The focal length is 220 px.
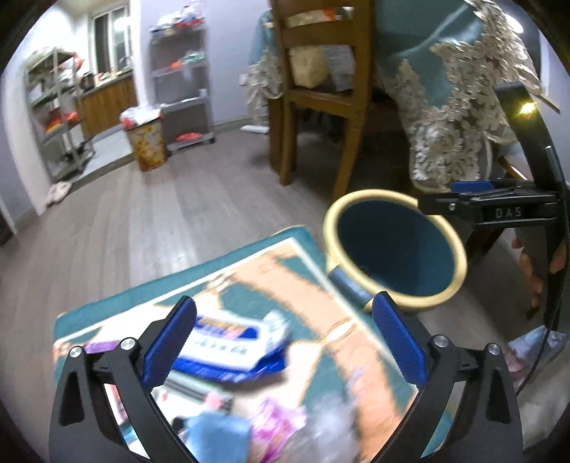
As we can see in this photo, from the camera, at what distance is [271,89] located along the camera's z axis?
70.7 centimetres

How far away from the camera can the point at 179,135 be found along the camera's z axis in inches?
47.98

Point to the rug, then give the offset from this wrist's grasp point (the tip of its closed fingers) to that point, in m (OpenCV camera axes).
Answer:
(321, 321), offset (0.044, 0.072, 0.126)

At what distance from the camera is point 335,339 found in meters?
0.238

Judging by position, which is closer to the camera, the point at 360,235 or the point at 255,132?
the point at 360,235

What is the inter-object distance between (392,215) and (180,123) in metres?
1.384

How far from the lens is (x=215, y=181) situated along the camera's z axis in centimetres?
93.5

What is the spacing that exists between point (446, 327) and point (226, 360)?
580mm

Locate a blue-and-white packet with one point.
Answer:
(228, 351)

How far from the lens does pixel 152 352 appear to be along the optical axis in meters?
0.062

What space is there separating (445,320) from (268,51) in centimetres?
106.0

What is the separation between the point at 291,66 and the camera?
552 mm

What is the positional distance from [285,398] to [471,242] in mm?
562

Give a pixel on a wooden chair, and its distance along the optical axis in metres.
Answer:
(321,107), 0.542 metres

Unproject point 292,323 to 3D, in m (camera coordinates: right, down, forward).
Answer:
(0.008, 0.110, 0.256)

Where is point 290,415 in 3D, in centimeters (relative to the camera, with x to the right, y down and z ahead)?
(0.4, 16.9, 15.5)

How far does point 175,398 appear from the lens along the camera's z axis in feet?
0.485

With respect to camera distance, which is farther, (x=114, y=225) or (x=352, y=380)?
(x=114, y=225)

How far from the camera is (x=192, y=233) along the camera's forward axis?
0.701 metres

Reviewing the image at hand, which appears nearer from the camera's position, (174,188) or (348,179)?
(348,179)

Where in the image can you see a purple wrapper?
[278,424]

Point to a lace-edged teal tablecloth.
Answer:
(456,125)

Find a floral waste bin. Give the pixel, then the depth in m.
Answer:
(148, 142), 0.954 m
